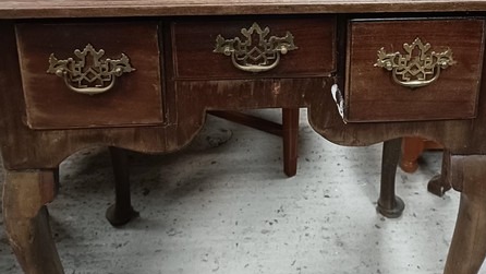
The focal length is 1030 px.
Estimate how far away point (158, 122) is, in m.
1.475
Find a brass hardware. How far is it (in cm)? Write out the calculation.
Location: (89, 70)
Edge pixels: (47, 70), (133, 70)
Size in the image = 133 - 47 = 86 px
Physical size ≈ 12.0 cm
Depth = focal length · physical size / size in the image = 1030 · 12.0 / 86 = 143.7 cm
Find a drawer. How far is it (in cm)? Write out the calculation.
Location: (255, 48)
Edge pixels: (174, 50), (333, 46)
Size in the image = √((333 - 174)² + (50 - 46)²) = 159 px
Physical size ≈ 22.3 cm
Depth = focal length · physical size / size in the image = 1030 · 22.3 / 159 = 144.5 cm
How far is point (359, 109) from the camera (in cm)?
147.0
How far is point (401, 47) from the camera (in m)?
1.440
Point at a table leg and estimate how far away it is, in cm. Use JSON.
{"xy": [465, 240], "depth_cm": 157.7}
